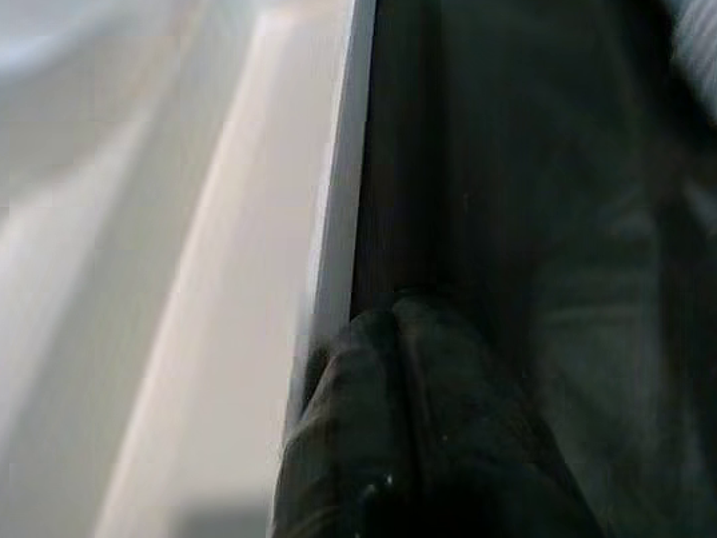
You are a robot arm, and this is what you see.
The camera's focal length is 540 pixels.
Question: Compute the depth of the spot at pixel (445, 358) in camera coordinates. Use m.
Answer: 0.068 meters.

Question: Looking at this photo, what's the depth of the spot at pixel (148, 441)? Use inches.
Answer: 5.7 inches.

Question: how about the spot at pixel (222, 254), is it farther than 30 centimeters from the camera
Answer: No.

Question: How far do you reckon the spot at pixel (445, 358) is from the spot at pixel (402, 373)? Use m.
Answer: 0.006 meters.

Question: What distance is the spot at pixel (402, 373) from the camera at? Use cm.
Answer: 6.9 centimeters.

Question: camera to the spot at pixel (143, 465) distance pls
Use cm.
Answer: 14.0 centimeters.

